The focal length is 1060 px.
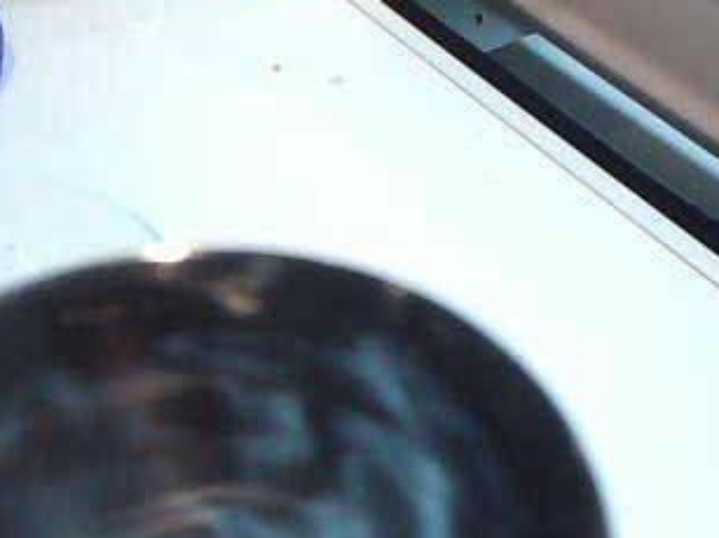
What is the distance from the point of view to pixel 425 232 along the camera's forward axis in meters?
0.451

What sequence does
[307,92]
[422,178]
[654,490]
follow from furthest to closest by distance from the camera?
[307,92] → [422,178] → [654,490]

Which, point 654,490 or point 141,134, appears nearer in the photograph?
point 654,490

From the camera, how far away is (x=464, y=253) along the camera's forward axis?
0.444m

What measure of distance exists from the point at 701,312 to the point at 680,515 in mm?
102

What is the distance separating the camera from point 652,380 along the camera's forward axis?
1.322ft

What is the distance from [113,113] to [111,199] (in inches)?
2.35

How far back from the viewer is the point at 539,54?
1.826 ft

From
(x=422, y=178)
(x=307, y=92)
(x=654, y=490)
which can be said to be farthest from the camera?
(x=307, y=92)

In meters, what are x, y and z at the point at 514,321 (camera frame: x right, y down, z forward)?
(0.061, 0.021, 0.419)

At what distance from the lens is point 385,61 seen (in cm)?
53.8

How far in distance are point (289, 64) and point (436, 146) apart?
9.0 centimetres

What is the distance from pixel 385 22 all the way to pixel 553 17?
0.096 meters

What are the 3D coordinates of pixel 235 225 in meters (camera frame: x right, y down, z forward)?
(-0.051, -0.018, 0.442)

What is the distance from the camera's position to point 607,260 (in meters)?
0.448

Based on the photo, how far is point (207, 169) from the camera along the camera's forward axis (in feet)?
1.530

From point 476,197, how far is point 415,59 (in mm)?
106

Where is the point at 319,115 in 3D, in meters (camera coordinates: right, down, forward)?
(-0.019, -0.072, 0.502)

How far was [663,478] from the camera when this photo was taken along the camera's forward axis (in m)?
0.371

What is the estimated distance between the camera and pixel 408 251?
0.441 metres

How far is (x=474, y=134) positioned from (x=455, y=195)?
4.6 centimetres

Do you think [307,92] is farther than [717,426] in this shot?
Yes

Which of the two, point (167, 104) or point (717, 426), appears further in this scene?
point (167, 104)
